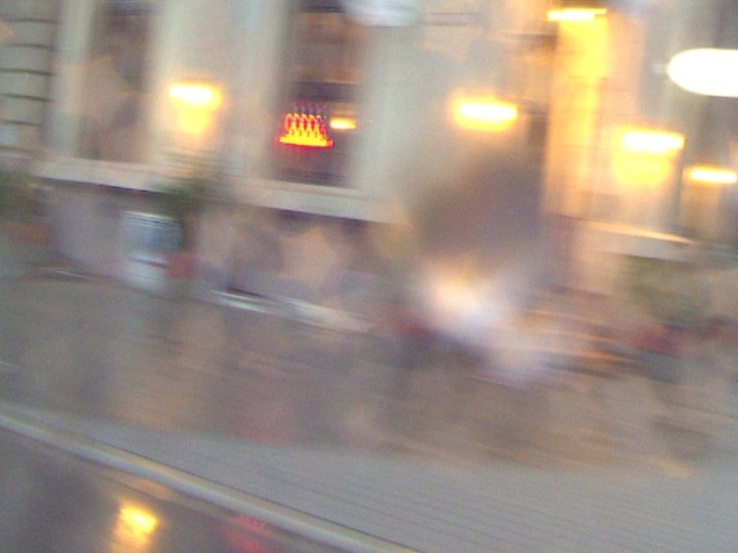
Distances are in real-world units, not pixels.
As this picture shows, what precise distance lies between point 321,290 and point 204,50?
392 cm

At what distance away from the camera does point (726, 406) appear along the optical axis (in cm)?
1030

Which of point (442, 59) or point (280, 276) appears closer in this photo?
point (442, 59)

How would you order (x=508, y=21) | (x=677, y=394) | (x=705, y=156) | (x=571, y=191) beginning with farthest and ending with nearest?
(x=705, y=156)
(x=571, y=191)
(x=508, y=21)
(x=677, y=394)

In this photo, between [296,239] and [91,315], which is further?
[296,239]

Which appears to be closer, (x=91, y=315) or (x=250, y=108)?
(x=91, y=315)

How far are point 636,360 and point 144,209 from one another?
7.59 m

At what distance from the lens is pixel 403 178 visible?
1204cm

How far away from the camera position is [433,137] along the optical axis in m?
11.7

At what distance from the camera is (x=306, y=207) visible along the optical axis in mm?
12787

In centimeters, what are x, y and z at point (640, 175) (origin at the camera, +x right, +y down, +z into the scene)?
(344, -122, 1198)

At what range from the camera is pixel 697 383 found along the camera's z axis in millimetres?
11399

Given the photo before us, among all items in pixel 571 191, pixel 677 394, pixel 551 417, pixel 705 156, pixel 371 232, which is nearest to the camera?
pixel 551 417

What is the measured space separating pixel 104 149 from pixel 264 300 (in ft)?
16.4

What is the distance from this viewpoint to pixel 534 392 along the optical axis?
9527 millimetres

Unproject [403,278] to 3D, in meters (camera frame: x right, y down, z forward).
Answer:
(0.37, 0.03, 10.13)

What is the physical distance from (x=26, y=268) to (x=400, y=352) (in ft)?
25.5

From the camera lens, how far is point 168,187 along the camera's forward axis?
13114mm

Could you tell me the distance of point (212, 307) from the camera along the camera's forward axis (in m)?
13.1

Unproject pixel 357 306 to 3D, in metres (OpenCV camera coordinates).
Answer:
(-0.12, 0.37, 12.46)

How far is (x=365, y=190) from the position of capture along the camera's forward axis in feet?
40.7

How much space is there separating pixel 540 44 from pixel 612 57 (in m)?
1.54

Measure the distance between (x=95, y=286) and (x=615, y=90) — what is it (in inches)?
296
